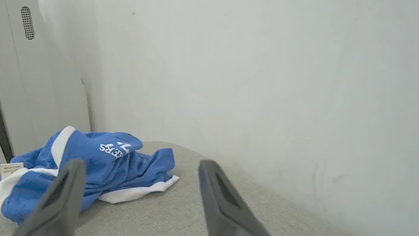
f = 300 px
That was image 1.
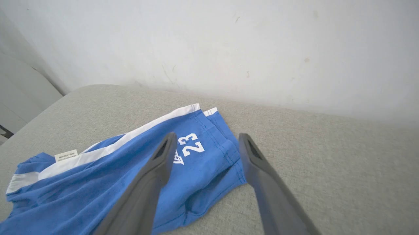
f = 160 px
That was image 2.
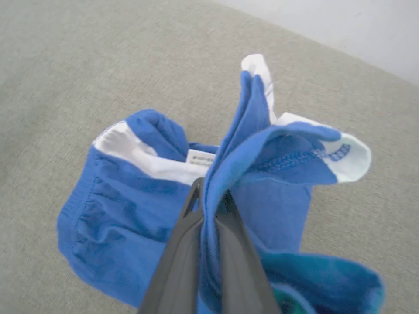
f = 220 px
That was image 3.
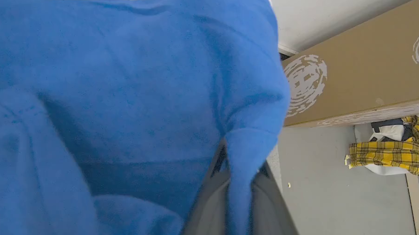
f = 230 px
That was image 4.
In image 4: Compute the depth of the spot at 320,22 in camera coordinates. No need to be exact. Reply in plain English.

Around 67 cm.

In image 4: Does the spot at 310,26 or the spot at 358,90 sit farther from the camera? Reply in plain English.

The spot at 310,26 is the farther one.

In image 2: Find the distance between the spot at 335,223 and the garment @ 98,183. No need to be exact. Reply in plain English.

roughly 27 cm

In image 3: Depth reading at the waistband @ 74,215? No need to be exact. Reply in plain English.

About 16 cm from the camera.

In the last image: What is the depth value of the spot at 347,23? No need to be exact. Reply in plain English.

It's about 66 cm away.

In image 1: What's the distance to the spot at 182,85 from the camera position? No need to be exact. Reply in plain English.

Estimated at 71 cm.

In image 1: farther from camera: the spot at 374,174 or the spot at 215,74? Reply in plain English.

The farther one is the spot at 215,74.

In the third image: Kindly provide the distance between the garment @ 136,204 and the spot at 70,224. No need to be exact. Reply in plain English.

Roughly 5 cm in a straight line.

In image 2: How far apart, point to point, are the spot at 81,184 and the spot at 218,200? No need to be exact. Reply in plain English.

Approximately 17 cm.

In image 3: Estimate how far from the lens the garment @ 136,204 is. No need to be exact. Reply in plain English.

Around 16 cm.

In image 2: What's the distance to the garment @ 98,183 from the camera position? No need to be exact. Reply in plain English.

Around 19 cm.

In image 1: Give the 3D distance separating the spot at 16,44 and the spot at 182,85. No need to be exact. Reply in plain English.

Roughly 47 cm.

